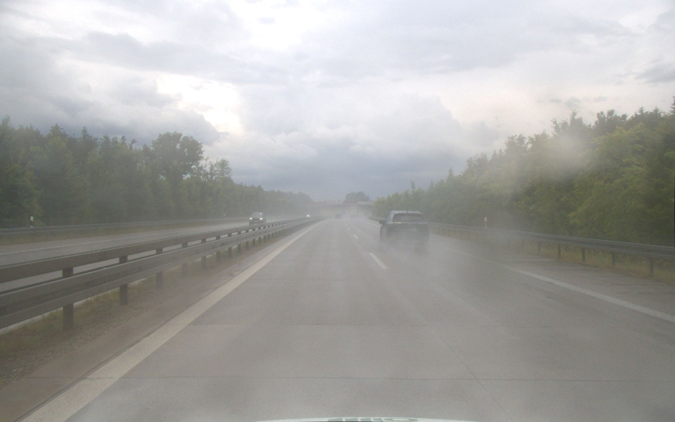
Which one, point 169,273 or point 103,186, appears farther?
point 103,186

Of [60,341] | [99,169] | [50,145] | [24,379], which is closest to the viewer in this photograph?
[24,379]

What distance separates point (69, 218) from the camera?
40.5 m

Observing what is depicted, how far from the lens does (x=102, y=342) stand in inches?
263

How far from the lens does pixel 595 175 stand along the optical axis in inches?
937

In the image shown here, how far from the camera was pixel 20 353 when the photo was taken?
6180mm

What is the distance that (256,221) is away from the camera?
73.7 meters

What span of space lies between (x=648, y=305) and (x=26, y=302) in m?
9.12

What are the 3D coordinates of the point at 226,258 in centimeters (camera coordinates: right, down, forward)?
(-396, 166, 1937)

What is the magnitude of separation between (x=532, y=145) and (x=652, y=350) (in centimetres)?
2606

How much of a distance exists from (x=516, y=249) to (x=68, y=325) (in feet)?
66.0

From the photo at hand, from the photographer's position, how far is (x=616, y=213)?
70.9 feet

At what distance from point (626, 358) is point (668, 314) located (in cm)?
317

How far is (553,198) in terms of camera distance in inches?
1160

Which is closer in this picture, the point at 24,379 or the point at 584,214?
the point at 24,379

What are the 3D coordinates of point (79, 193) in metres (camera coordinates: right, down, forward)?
(-19.64, -0.98, 42.30)

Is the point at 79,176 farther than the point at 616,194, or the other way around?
the point at 79,176

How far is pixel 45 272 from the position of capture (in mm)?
6803

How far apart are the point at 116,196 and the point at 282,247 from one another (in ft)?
97.1

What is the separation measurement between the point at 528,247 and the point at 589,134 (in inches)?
255

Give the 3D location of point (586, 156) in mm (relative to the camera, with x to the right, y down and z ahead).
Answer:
(10155, -2040, 23659)

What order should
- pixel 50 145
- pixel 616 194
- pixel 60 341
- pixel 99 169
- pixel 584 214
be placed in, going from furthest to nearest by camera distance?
pixel 99 169 > pixel 50 145 > pixel 584 214 > pixel 616 194 > pixel 60 341

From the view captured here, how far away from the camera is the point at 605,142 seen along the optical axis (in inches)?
897
